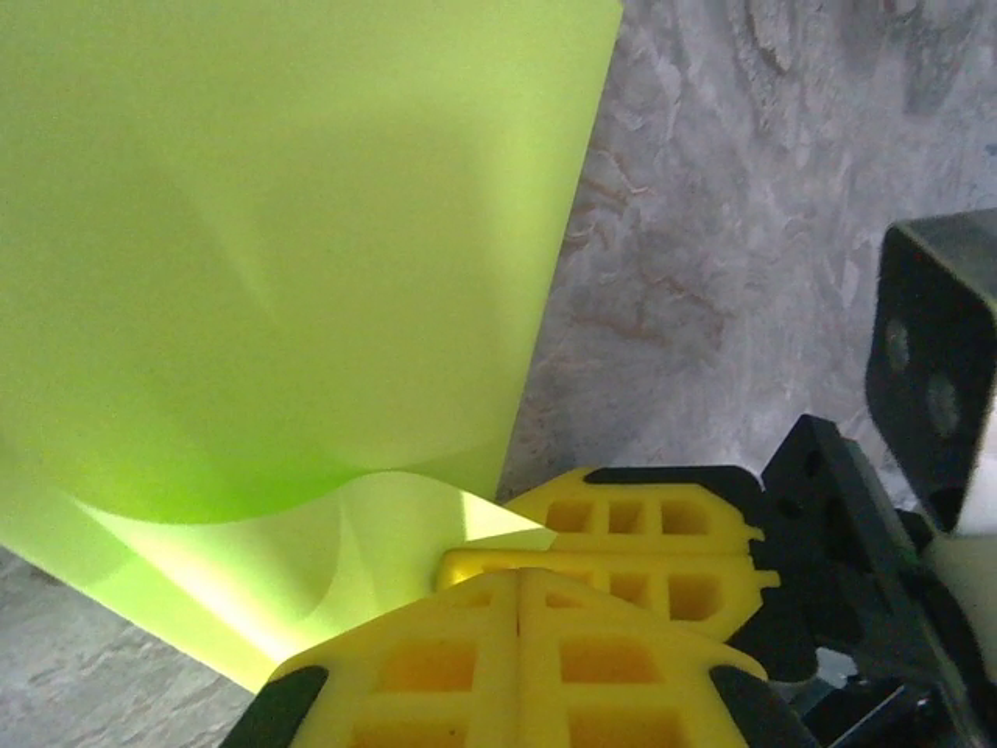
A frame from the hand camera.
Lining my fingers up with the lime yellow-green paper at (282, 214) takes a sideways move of 3.4 cm to the left.
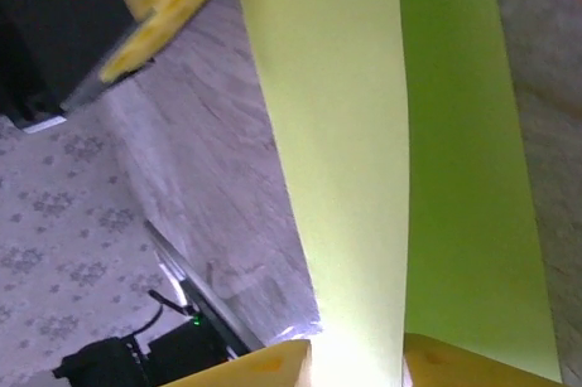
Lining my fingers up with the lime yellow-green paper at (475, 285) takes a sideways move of 2.7 cm to the right.
